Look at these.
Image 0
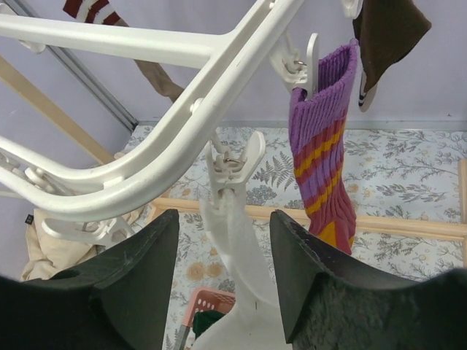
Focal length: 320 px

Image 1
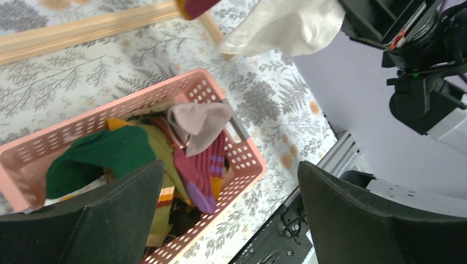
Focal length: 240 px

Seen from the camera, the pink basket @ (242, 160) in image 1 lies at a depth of 43 cm.
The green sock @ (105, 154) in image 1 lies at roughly 21 cm from the camera.
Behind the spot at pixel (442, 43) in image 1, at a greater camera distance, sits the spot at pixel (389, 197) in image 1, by 12 cm.
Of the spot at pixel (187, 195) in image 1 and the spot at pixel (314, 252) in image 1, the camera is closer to the spot at pixel (187, 195) in image 1.
